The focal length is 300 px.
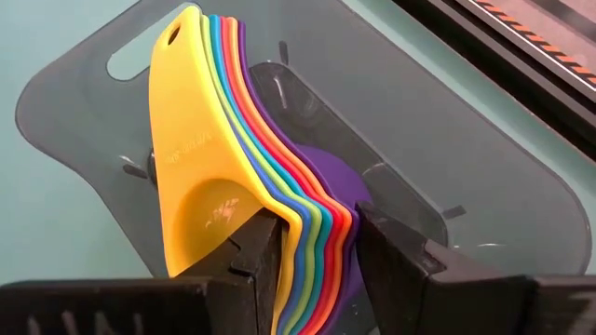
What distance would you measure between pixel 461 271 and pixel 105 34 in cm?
27.7

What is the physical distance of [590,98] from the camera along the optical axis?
16.9 centimetres

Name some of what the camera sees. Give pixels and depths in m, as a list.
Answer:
- nested measuring cups (247, 185): 0.092 m

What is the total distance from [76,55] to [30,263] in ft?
0.496

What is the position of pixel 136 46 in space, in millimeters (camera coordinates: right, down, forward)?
(-120, -90, 226)

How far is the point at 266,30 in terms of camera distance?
22.1cm

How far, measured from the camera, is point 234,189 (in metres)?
0.100

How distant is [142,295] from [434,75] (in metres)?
0.213

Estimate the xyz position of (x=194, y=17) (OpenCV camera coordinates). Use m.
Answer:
(-0.040, -0.058, 0.119)

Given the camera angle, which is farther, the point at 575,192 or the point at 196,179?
the point at 575,192

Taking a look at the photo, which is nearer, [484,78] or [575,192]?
[575,192]

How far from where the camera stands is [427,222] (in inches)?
6.82

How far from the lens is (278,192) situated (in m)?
0.092

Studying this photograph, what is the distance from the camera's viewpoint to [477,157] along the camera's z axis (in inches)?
7.22

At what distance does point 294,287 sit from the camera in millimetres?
96

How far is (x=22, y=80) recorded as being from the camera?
226mm

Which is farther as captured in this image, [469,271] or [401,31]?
[401,31]

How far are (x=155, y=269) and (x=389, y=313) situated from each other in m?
0.154
